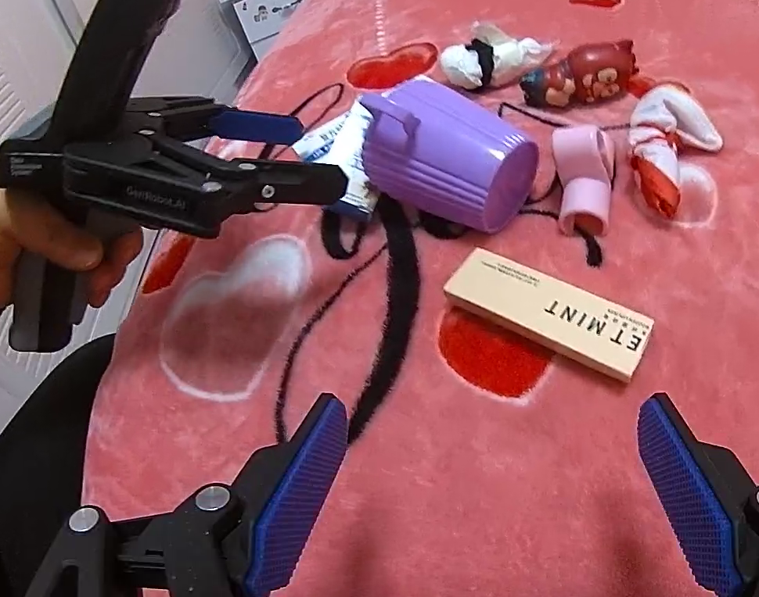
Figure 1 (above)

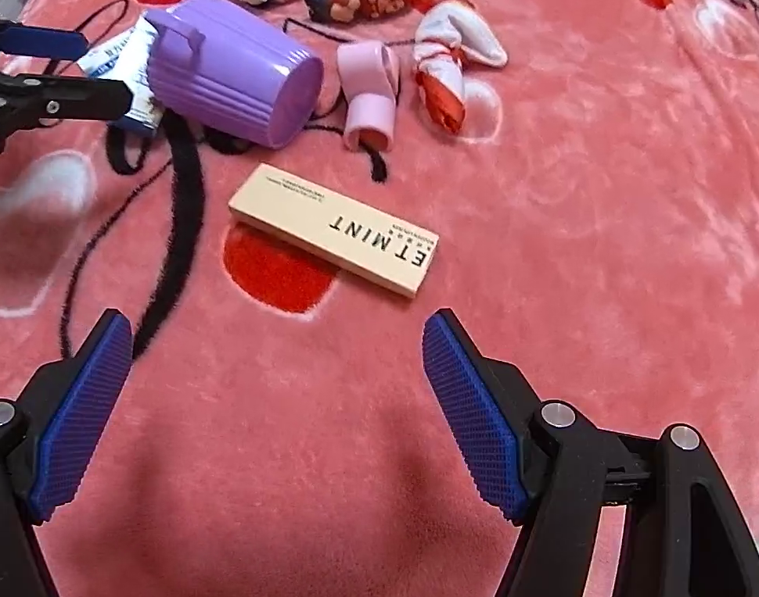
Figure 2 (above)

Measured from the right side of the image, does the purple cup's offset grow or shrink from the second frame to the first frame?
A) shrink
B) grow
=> A
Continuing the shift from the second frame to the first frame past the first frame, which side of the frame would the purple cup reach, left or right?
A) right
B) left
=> A
